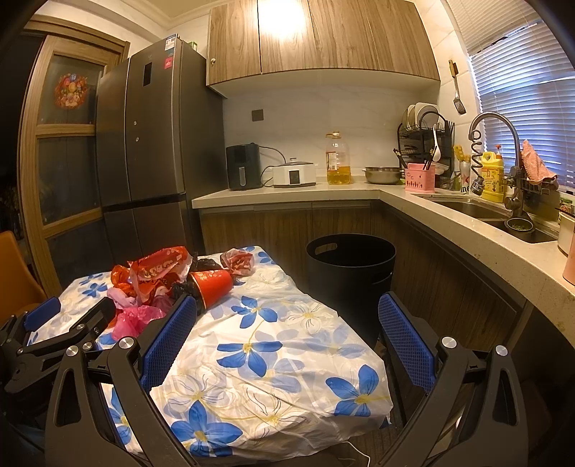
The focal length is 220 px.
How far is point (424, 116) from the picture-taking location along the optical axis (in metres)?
1.012

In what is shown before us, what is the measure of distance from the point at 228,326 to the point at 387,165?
62.07 inches

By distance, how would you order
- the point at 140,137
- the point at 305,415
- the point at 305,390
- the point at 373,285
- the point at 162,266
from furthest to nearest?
the point at 140,137, the point at 373,285, the point at 162,266, the point at 305,390, the point at 305,415

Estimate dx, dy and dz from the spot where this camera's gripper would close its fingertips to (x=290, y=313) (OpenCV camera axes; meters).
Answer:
(0.007, 0.120, 0.294)

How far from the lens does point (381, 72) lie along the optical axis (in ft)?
3.302

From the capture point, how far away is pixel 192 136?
43.65 inches

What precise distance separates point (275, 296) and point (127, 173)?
45.24 inches

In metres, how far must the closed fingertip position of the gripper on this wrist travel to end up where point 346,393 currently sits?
0.239

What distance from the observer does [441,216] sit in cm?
43.9

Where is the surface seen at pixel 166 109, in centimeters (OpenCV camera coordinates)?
(-61.0, -64.1, 88.5)

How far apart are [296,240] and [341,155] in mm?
635

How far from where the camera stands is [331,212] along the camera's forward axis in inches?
42.89

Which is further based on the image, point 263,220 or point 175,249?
point 263,220

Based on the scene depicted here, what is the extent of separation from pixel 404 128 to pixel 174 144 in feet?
4.832

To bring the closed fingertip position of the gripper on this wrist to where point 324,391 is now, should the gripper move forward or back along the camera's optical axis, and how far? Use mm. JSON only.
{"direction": "forward", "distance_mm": 127}

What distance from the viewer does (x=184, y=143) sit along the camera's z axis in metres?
1.036

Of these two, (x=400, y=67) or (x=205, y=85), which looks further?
(x=205, y=85)

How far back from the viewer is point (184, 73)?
905 millimetres

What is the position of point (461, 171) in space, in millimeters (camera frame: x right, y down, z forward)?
(945, -342, 880)

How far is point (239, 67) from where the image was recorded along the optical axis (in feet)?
3.553

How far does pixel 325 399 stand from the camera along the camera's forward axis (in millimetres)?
246

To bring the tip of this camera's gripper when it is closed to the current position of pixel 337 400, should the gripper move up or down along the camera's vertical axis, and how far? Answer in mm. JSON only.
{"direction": "down", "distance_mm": 196}

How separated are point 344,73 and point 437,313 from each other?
1384 millimetres

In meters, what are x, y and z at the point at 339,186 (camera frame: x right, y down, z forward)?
(0.309, -0.280, 1.230)

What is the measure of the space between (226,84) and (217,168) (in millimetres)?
602

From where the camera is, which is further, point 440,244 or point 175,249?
point 440,244

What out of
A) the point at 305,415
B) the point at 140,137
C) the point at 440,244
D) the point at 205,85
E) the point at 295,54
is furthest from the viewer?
the point at 205,85
